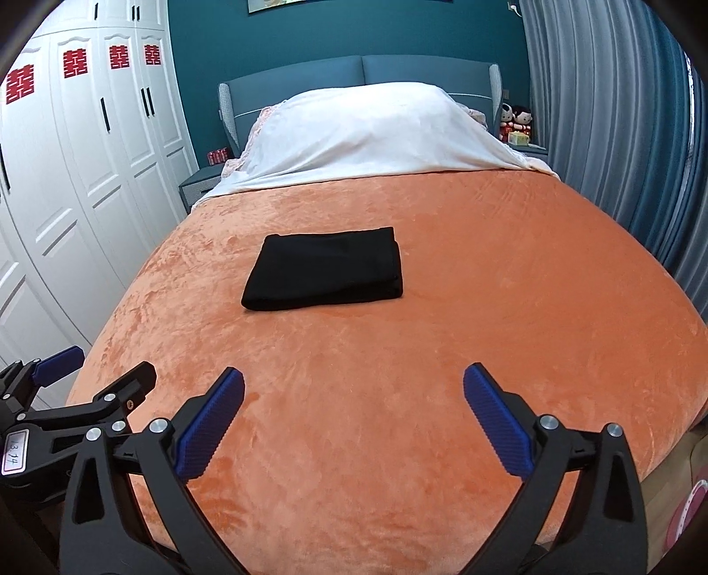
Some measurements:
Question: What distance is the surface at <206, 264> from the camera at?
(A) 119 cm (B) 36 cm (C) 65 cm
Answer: (C) 65 cm

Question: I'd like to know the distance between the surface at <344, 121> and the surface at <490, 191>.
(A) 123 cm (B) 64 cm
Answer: (B) 64 cm

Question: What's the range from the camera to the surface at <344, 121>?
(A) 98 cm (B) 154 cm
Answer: (A) 98 cm

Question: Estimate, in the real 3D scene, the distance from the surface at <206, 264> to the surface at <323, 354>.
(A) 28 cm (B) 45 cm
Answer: (B) 45 cm

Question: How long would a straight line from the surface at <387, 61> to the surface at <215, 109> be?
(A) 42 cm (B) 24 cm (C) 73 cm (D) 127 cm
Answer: (D) 127 cm

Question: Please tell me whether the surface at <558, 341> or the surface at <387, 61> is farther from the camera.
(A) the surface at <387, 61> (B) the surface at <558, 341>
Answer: (A) the surface at <387, 61>

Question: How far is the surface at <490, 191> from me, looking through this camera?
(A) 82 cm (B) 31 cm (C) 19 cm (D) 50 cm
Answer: (A) 82 cm

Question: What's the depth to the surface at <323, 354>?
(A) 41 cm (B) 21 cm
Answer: (A) 41 cm

